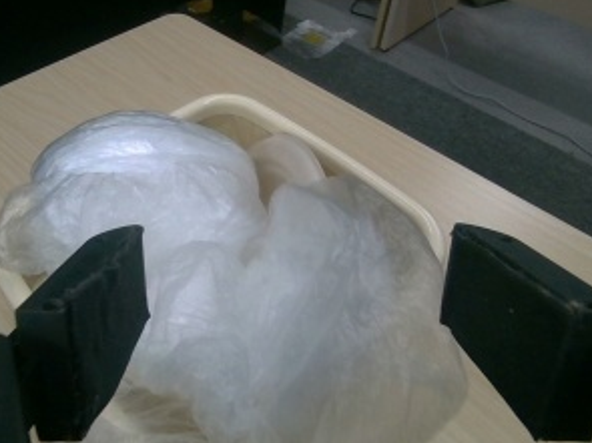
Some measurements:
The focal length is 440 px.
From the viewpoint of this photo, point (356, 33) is 1.74 m away.
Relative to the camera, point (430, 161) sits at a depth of 0.44 m.
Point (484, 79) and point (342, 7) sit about 0.67 m from each other.
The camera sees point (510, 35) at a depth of 1.82 m.
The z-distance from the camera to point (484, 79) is 1.62 m.
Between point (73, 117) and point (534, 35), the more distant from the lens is point (534, 35).
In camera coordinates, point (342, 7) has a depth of 1.86 m.
